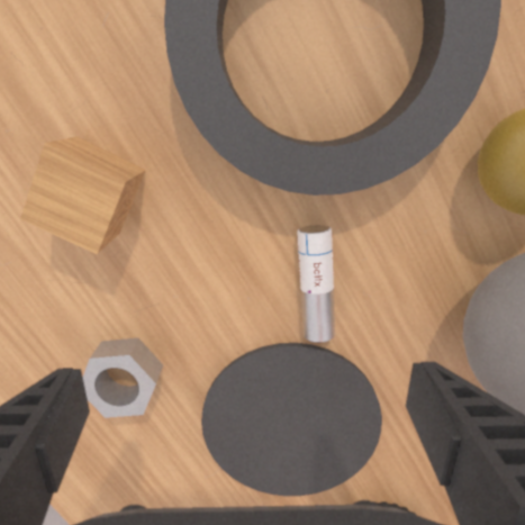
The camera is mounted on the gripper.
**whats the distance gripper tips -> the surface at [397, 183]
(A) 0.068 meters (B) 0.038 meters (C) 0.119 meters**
C

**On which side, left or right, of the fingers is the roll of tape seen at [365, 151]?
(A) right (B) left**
A

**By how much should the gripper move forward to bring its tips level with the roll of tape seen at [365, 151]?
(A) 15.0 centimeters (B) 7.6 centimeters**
B

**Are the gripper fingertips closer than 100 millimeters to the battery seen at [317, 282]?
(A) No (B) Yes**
B

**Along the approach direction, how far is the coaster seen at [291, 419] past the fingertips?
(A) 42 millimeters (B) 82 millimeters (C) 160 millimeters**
B

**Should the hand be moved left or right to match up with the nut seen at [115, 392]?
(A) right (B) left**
B

